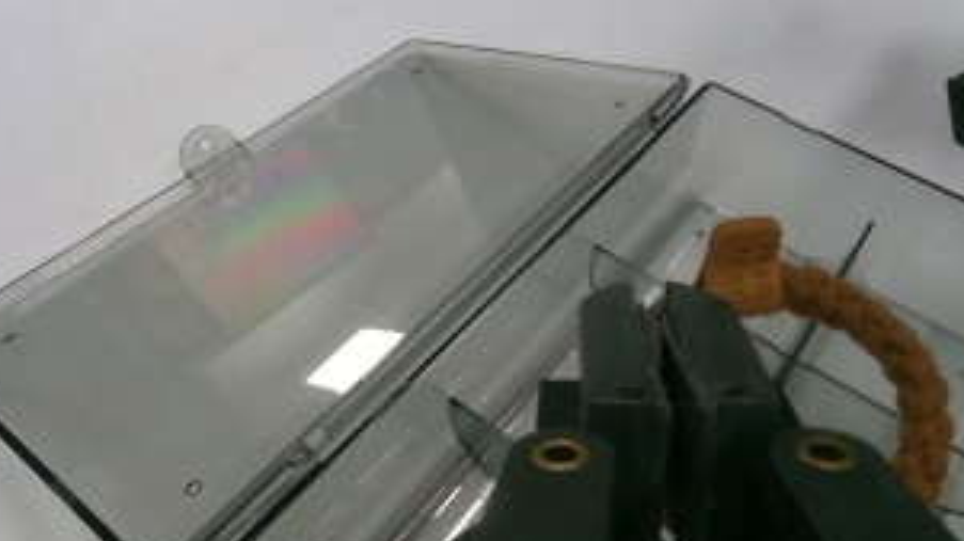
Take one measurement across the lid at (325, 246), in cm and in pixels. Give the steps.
True size ≈ 21.6 cm
Edge pixels: (37, 466), (570, 61)
Apparent size = sqrt((570 - 37)^2 + (466 - 61)^2) = 669 px
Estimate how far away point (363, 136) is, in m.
0.24
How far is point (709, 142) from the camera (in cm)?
21.7
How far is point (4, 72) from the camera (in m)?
0.24
